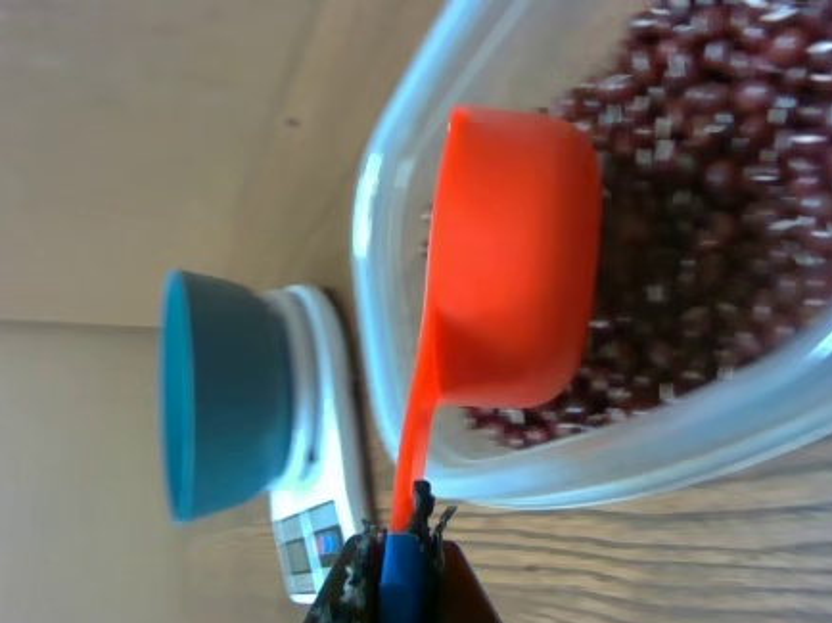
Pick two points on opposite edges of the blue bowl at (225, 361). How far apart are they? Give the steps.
Actual size ≈ 13.7 cm
Edges: (227, 282), (227, 507)
Size in the image = 507 - 282 = 225 px
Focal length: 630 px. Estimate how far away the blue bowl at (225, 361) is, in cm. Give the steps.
Distance = focal length * actual size / size in the image = 630 * 13.7 / 225 = 38.4 cm
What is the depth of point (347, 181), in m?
0.425
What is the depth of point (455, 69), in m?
0.164
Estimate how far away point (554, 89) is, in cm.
16.9
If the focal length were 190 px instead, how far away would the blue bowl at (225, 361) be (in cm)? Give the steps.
Distance = focal length * actual size / size in the image = 190 * 13.7 / 225 = 11.6 cm
